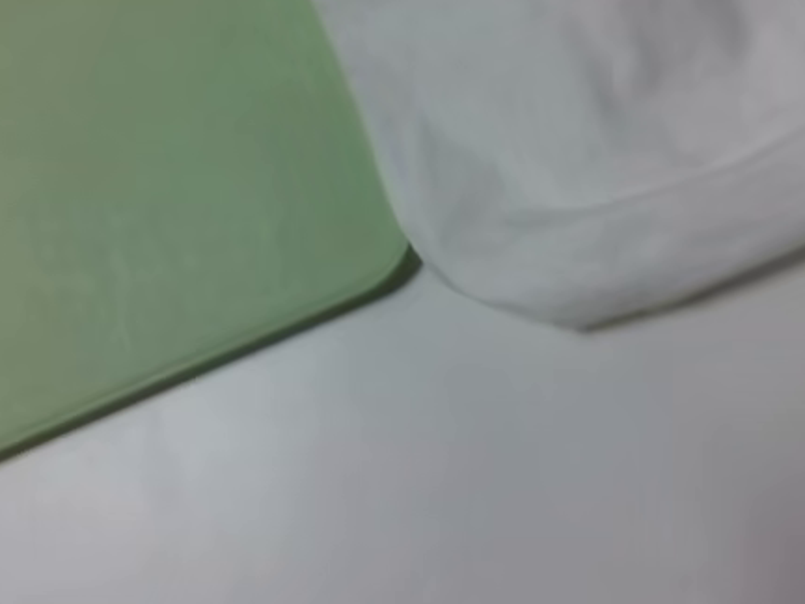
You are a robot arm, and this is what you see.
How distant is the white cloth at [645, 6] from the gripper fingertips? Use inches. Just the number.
13.9

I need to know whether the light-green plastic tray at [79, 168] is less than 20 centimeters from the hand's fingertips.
no

